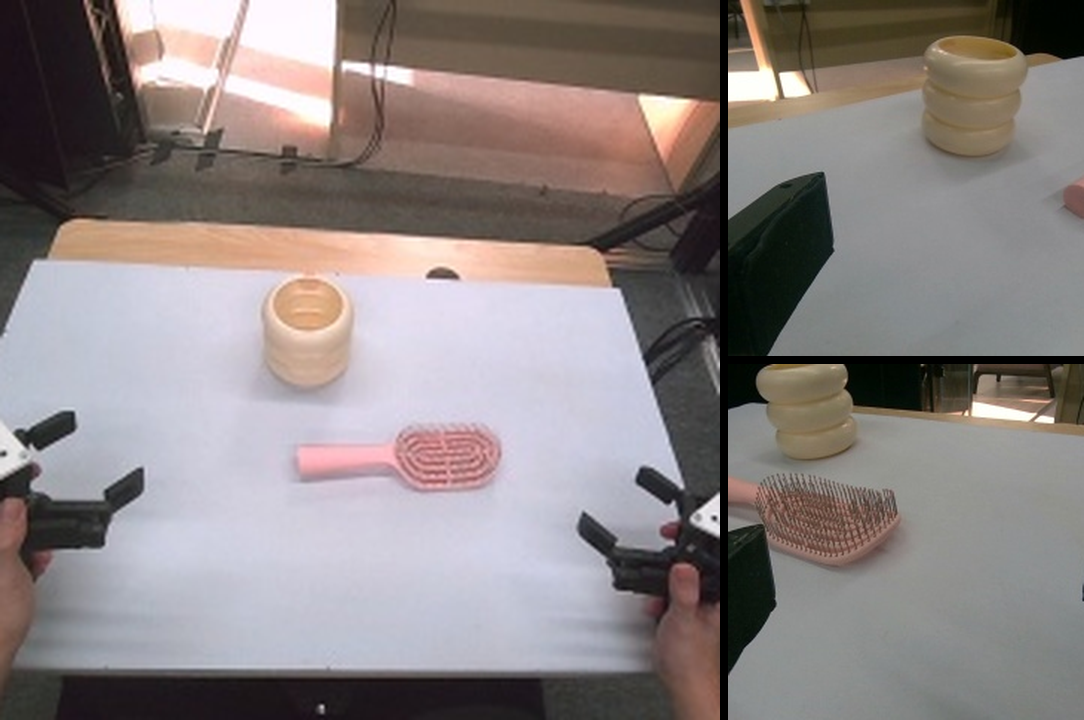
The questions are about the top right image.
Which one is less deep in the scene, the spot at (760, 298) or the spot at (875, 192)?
spot at (760, 298)
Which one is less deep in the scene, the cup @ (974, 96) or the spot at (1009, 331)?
spot at (1009, 331)
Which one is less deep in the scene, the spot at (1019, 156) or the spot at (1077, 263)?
spot at (1077, 263)
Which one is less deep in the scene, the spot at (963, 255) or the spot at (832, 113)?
spot at (963, 255)
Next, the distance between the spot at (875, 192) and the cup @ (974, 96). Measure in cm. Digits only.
12.3
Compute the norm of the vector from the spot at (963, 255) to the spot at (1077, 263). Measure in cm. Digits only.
8.4
